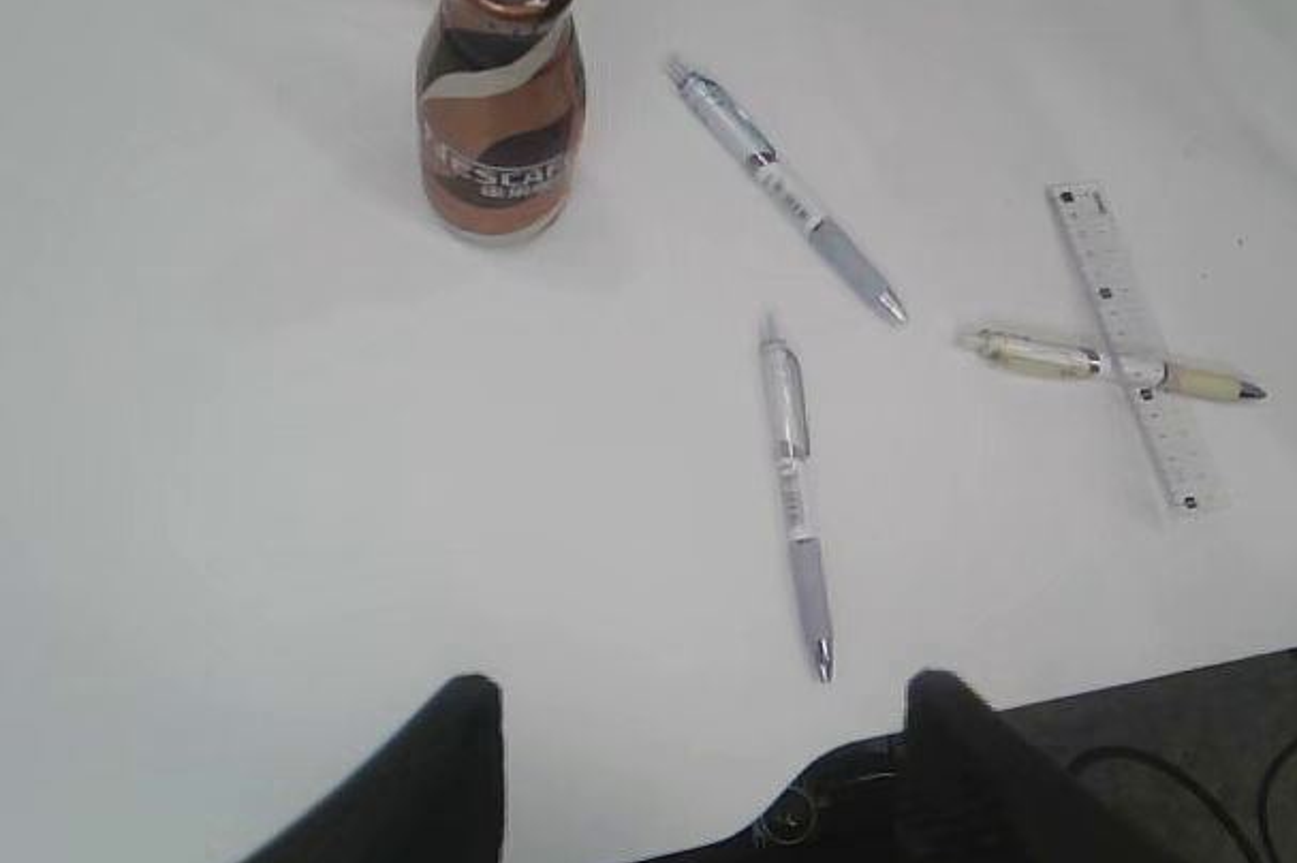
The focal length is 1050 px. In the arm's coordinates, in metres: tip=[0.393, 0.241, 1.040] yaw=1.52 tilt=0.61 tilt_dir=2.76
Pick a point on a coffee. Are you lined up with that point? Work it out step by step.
Coffee: at (501, 114)
Where the gripper would land if lowered straight down: (524, 705)
Error right in the image ≈ -0.022 m
Error up in the image ≈ 0.183 m
Image right, in the arm's axes = (cos(yaw), sin(yaw)) = (cos(1.52), sin(1.52)) = (0.051, 0.999)
Image up, in the arm's axes = (-sin(yaw), cos(yaw)) = (-0.999, 0.051)
Move = error right × image right + error up × image up = -0.022 × (0.051, 0.999) + 0.183 × (-0.999, 0.051) = (-0.184, -0.013) m
New position = tip + move = (0.393, 0.241) + (-0.184, -0.013) = (0.209, 0.228) m
Length of the move = √((-0.184)² + (-0.013)²) = 0.184 m
Lined up (within 0.02 m)? 0.184 ≥ 0.02, so no
